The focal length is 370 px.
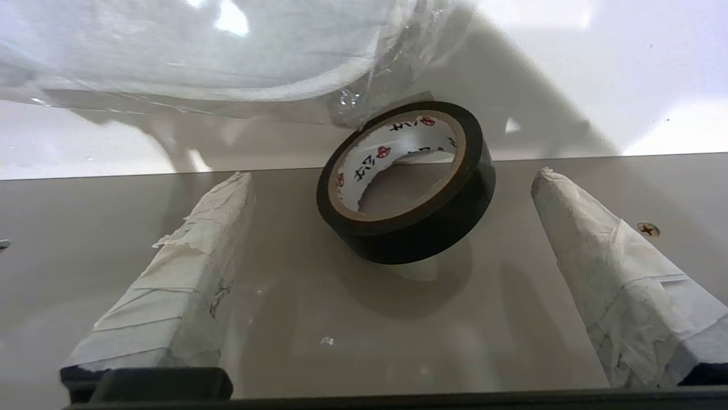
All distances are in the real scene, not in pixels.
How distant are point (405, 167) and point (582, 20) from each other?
3.69 inches

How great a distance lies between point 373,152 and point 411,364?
0.093m

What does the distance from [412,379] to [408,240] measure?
1.82 inches

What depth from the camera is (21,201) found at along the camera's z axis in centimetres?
19.5

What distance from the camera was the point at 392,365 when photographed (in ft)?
0.413

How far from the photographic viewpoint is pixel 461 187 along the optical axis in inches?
4.89

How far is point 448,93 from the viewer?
164 millimetres

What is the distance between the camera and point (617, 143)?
0.179 meters

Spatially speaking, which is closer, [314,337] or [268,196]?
[314,337]

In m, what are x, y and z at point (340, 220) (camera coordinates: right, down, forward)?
(-0.009, 0.005, 0.140)

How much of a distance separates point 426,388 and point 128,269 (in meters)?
0.133

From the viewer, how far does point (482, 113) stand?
171mm

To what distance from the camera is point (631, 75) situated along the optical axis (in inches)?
6.10

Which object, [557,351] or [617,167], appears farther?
[617,167]

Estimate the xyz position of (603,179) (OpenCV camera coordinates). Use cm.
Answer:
(11.3, -1.3, 17.3)

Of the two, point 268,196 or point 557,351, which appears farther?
point 268,196

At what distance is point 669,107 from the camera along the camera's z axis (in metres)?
0.164

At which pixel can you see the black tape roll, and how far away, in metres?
(407,183), 0.180 metres
